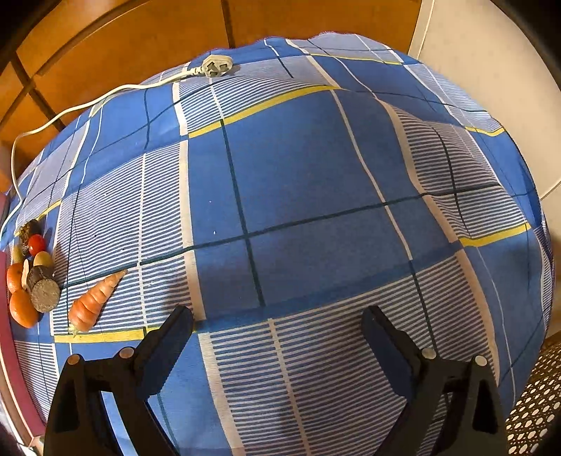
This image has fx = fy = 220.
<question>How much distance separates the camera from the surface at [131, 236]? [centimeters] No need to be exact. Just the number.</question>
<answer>13</answer>
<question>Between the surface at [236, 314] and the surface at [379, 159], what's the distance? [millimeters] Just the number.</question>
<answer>146</answer>
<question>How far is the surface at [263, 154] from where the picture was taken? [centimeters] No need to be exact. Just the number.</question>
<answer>15</answer>
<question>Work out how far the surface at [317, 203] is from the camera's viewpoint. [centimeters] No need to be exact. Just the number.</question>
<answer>13</answer>
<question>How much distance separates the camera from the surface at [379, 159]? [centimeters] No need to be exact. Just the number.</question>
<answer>14</answer>
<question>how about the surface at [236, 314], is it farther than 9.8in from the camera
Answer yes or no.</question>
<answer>No.</answer>
